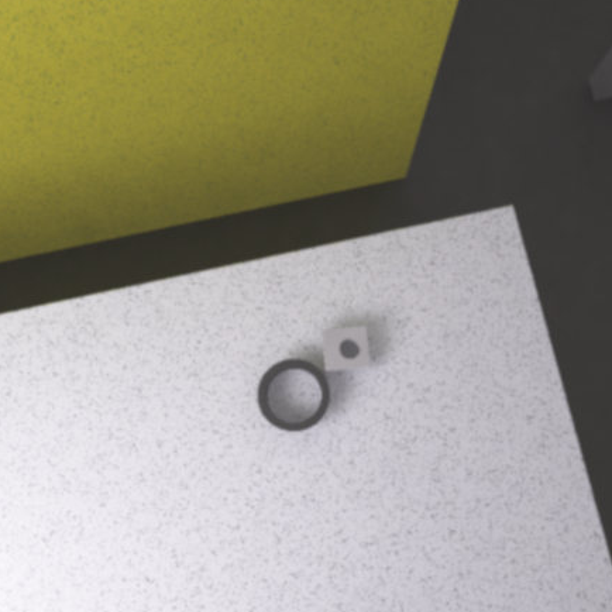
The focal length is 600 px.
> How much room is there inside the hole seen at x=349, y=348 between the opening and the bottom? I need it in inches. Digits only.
0.7
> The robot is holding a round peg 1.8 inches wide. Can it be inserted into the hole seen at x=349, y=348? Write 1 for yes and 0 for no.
0
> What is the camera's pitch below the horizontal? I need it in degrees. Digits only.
77
